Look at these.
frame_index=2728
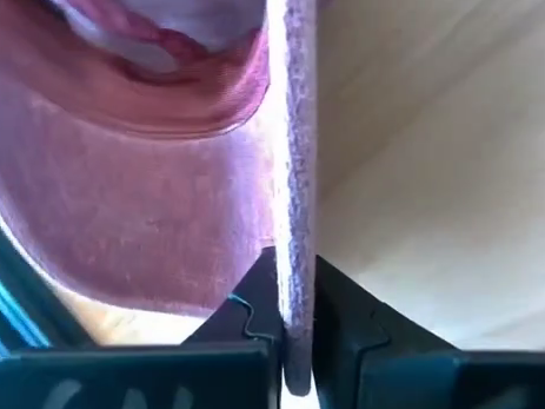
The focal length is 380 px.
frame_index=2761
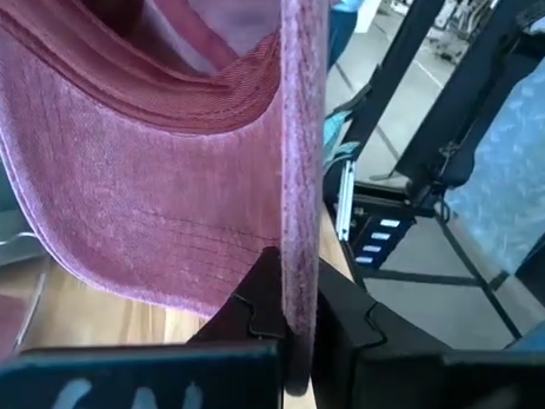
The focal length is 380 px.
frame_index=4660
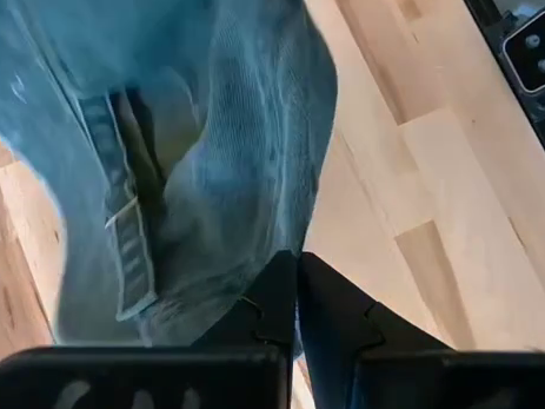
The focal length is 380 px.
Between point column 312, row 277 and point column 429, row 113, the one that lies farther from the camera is point column 429, row 113.
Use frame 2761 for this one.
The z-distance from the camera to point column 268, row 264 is 9.4 cm.
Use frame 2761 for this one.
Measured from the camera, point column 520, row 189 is 221.2 cm away.
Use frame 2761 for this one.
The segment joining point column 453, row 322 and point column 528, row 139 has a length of 110.9 cm.
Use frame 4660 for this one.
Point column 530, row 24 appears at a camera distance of 25.1 cm.
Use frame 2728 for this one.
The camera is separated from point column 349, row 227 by 12.4 cm.
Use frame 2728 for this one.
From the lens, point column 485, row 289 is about 11.2 cm away.
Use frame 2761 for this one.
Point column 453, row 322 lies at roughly 192.2 cm from the camera.
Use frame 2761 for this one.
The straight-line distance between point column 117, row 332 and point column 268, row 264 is 44.4 cm.
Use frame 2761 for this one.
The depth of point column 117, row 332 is 46.9 cm.
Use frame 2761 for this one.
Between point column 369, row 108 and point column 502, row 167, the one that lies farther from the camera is point column 502, row 167.
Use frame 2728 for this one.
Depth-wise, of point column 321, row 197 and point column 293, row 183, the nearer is point column 293, row 183.
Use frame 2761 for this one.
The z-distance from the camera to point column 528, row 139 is 213.8 cm.
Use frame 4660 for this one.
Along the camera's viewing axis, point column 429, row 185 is 26.7 cm out.
